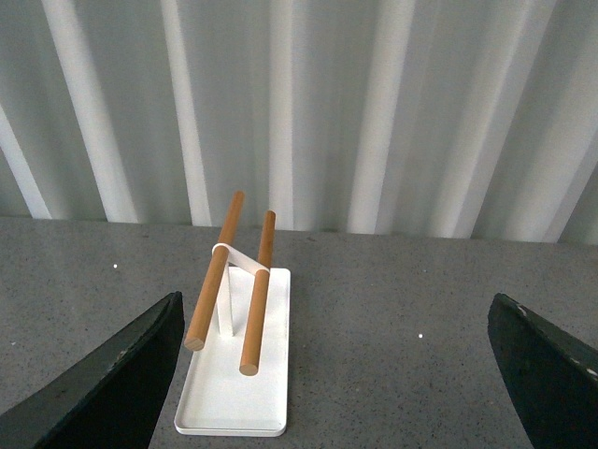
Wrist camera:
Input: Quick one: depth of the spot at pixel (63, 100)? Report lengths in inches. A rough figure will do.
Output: The distance between the camera and the spot at pixel (63, 100) comes out to 23 inches.
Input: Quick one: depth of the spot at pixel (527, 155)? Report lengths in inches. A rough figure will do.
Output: The distance between the camera and the spot at pixel (527, 155) comes out to 24 inches.
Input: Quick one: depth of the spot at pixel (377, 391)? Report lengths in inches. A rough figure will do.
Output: The distance between the camera and the spot at pixel (377, 391) comes out to 16 inches.
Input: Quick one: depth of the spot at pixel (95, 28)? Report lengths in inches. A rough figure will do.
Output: The distance between the camera and the spot at pixel (95, 28) comes out to 20 inches.
